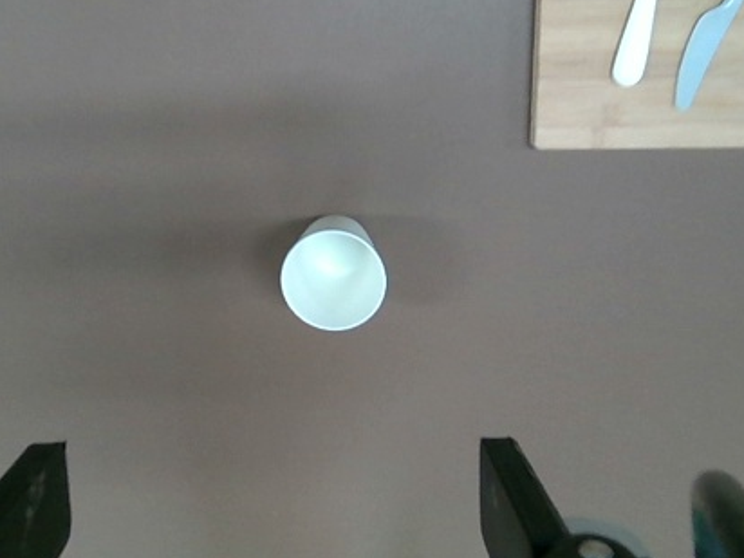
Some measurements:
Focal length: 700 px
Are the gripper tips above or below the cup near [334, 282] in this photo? below
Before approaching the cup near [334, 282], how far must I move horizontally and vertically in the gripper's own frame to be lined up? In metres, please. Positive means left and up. -0.026, -0.053
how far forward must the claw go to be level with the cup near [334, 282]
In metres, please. 0.385
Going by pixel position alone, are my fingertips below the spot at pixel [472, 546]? no
